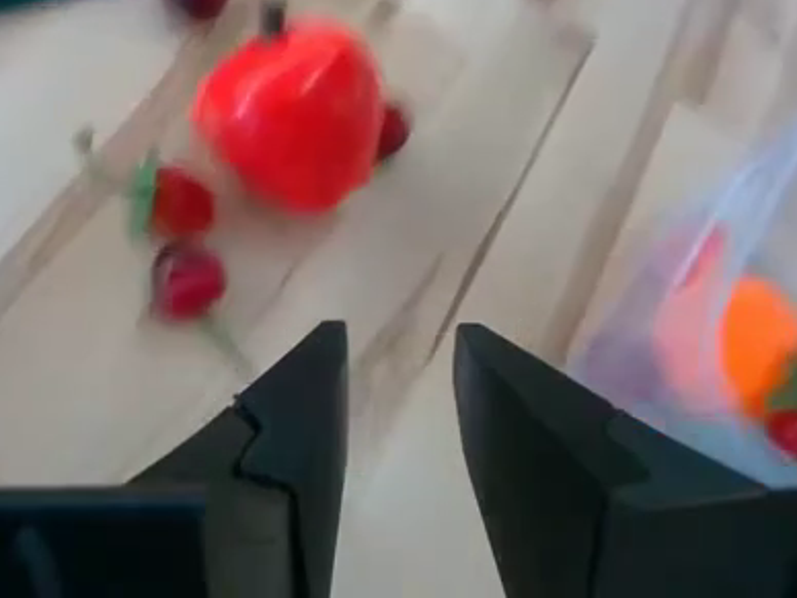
Choose which is wider in reality, the big red glossy fruit at (288, 101) or the dark red berry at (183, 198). The big red glossy fruit.
Hey, in this wrist-cam shot, is the dark red berry down or up from the big red glossy fruit at (288, 101)? Down.
If the camera stays put, does the dark red berry need to go right or left to end up horizontally centred? Right.
